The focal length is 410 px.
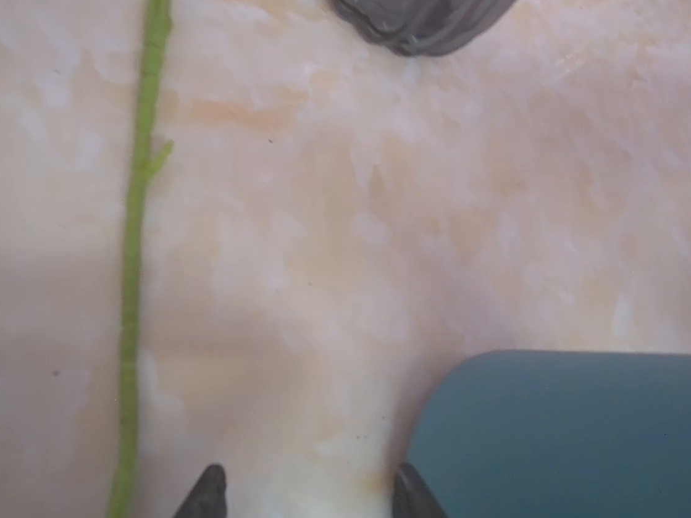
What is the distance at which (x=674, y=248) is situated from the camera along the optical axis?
10.78 inches

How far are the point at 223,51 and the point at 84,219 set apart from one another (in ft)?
0.254

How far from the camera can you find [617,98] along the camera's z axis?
0.920 ft

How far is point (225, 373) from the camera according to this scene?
0.424 feet

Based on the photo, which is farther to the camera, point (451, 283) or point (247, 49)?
point (451, 283)

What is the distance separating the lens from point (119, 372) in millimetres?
114

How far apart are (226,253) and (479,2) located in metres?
0.136

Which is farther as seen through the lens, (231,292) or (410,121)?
(410,121)

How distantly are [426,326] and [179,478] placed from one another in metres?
0.102

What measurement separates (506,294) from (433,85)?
0.098 m

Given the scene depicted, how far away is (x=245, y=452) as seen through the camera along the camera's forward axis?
12.8 cm

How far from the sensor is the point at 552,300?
21.1cm

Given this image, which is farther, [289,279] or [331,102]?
[331,102]

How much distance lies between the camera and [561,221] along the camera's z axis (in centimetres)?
22.7

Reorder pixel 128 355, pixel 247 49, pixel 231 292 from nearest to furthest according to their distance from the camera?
pixel 128 355
pixel 231 292
pixel 247 49

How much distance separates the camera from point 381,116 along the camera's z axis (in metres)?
0.182

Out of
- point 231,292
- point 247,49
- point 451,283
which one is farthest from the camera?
point 451,283

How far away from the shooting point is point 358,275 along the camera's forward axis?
0.160 m

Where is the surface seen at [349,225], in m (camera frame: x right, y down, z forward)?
(0.001, -0.012, 0.163)

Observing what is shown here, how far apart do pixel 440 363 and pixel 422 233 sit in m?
0.050

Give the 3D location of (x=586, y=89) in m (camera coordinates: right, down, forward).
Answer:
(0.145, -0.096, 0.265)

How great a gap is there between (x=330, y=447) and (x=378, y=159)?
10.7 cm

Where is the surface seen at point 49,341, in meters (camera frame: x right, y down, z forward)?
(-0.082, 0.021, 0.108)
